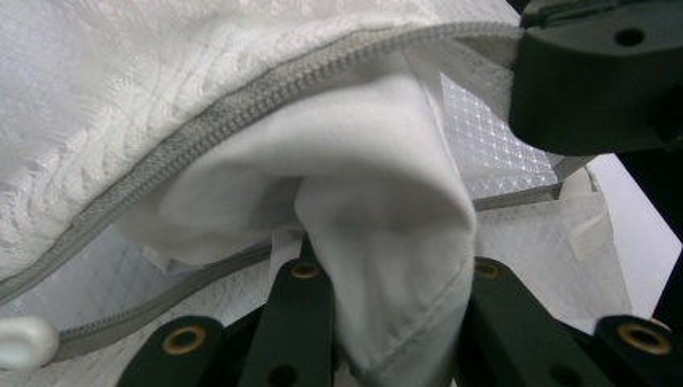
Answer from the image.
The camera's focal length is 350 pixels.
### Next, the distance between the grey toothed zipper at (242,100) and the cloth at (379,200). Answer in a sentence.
In the real scene, the grey toothed zipper at (242,100) and the cloth at (379,200) are separated by 3.0 cm, point to point.

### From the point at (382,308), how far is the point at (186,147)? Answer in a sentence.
The distance from the point at (382,308) to the point at (186,147) is 4.7 cm.

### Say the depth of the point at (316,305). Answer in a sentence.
Seen from the camera, the point at (316,305) lies at a depth of 6.3 cm.

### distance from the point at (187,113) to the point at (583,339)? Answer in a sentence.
Taking depth into account, the point at (187,113) and the point at (583,339) are 8.1 cm apart.

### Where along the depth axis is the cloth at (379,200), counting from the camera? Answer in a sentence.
Relative to the camera, the cloth at (379,200) sits at a depth of 6.5 cm.

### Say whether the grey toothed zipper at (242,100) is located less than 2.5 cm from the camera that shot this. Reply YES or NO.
NO

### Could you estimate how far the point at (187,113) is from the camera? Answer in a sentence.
The image puts the point at (187,113) at a depth of 6.1 cm.

